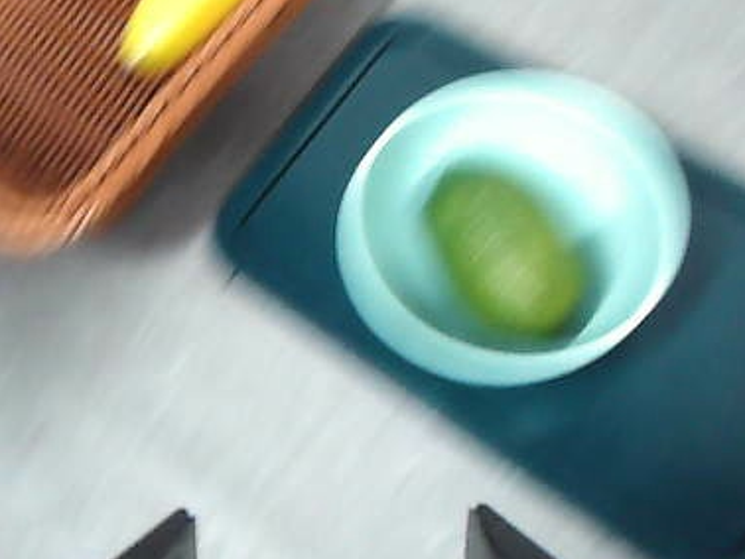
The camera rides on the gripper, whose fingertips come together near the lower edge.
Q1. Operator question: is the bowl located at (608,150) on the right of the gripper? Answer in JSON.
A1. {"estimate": true}

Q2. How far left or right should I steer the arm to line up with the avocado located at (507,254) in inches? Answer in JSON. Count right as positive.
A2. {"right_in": 2.6}

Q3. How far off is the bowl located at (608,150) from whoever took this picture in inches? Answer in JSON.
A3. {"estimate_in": 13.5}

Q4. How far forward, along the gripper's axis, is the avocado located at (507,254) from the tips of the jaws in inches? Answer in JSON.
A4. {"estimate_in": 8.2}

